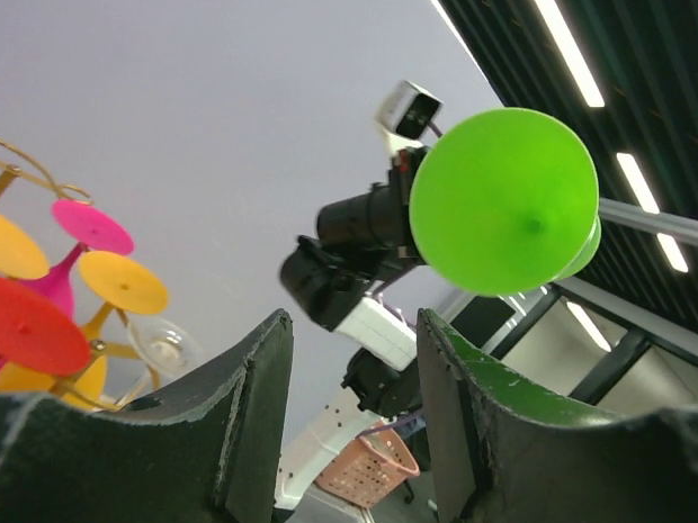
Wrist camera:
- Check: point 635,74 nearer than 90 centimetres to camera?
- No.
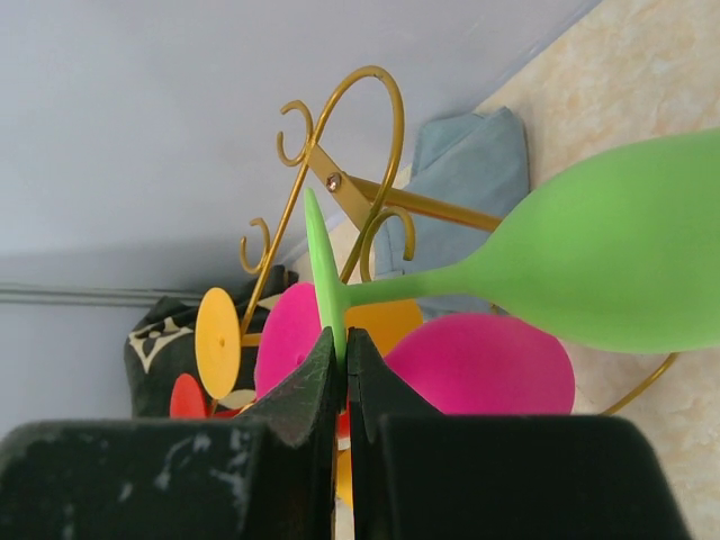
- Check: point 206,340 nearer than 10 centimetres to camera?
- No.
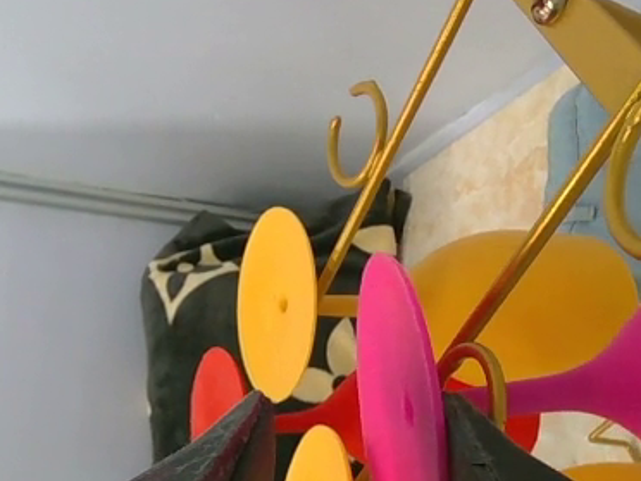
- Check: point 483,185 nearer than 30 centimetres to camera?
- No.
